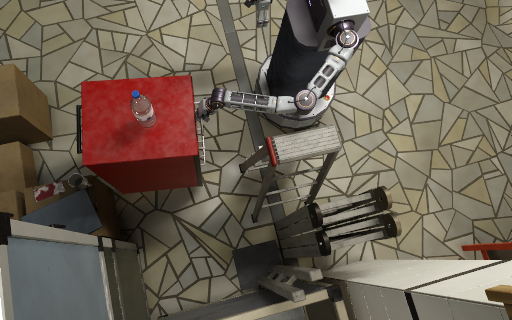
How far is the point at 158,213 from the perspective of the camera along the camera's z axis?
269.0 cm

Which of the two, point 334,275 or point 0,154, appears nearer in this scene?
point 334,275

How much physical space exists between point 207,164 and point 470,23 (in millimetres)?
2686

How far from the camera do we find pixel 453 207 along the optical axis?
9.692 feet

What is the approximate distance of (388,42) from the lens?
3268mm

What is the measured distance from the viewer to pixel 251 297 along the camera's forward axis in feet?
7.636

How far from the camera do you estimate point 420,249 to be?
9.315 ft

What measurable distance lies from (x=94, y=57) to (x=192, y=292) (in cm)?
191.2

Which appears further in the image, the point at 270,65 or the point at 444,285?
the point at 270,65

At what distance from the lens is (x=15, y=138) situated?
2.556m

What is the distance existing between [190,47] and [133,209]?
4.423ft

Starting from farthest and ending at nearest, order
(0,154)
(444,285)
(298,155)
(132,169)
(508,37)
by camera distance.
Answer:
(508,37), (0,154), (132,169), (298,155), (444,285)

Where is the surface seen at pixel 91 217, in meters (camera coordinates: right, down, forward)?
(-0.926, 0.324, 2.135)

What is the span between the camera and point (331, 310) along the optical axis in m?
1.993

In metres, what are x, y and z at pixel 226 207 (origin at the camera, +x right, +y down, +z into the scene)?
(-0.214, 0.345, 2.756)

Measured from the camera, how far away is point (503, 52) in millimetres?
3378

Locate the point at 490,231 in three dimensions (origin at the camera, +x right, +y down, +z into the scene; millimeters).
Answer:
(1816, 554, 2938)

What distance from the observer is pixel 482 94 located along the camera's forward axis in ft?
10.644

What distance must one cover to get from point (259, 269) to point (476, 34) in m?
2.812

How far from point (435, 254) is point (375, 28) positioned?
192.7 cm

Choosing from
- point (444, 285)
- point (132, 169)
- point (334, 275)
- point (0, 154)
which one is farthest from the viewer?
point (0, 154)

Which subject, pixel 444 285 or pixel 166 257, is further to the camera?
pixel 166 257

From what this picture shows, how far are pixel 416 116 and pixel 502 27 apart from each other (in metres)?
1.293
